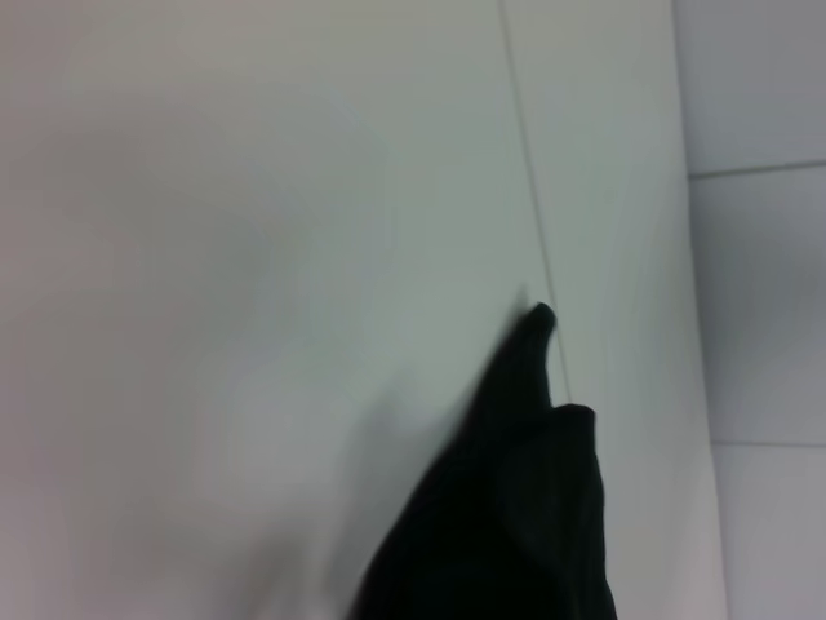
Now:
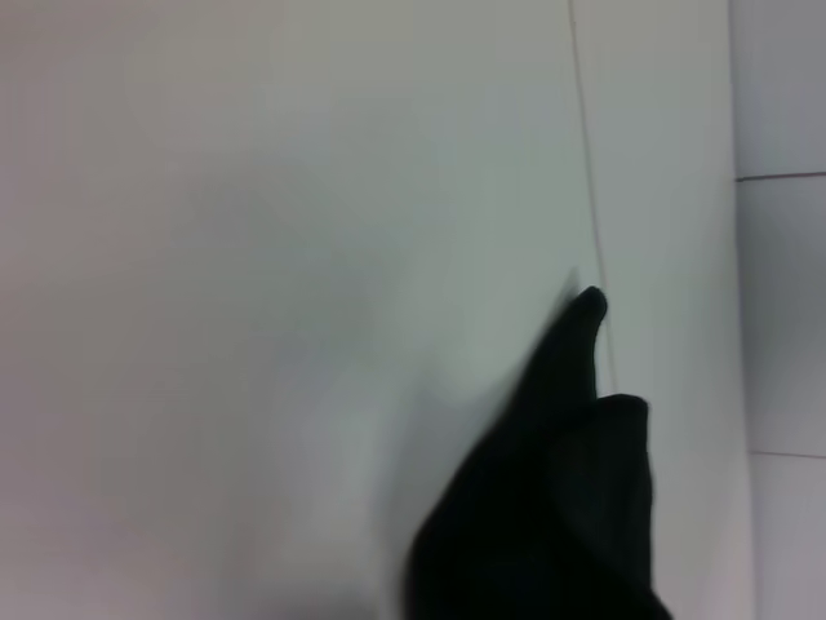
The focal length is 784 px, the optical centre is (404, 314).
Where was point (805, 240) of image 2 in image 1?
[758, 235]
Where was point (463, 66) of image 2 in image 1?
[404, 109]
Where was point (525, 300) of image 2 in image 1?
[476, 322]
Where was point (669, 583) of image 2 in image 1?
[634, 577]
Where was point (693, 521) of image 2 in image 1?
[657, 515]
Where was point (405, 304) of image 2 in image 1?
[355, 340]
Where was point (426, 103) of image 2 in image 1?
[368, 150]
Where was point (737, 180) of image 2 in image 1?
[690, 177]
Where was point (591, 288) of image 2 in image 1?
[540, 305]
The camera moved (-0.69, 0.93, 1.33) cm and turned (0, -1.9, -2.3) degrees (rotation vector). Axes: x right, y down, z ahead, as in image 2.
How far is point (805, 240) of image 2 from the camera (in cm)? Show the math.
Match in image 1: (758, 235)
Lens distortion: small
With the camera's turn undone = (758, 235) rotated by (0, 1.9, 2.3) degrees = (793, 249)
Shift in x = 793 − 805 = -12 px
Pixels from centre = 793 − 404 = 389 px
Depth = (focal length × move right − pixels from centre × move ahead) ÷ shift = (784 × (-0.69) − 389 × 1.33) ÷ (-12) = (-540.96 − 517.37) ÷ (-12) = -1058.33 ÷ (-12) = 88.2 cm
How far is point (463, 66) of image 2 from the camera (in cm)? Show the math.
Match in image 1: (404, 109)
Lens distortion: small
With the camera's turn undone = (404, 109) rotated by (0, 1.9, 2.3) degrees = (438, 110)
Shift in y = 110 − 66 = 44 px
Pixels from centre = 110 − 314 = -204 px
Depth = (focal length × move down − pixels from centre × move ahead) ÷ shift = (784 × 0.93 − (-204) × 1.33) ÷ 44 = (729.12 − (-271.32)) ÷ 44 = 1000.44 ÷ 44 = 22.7 cm
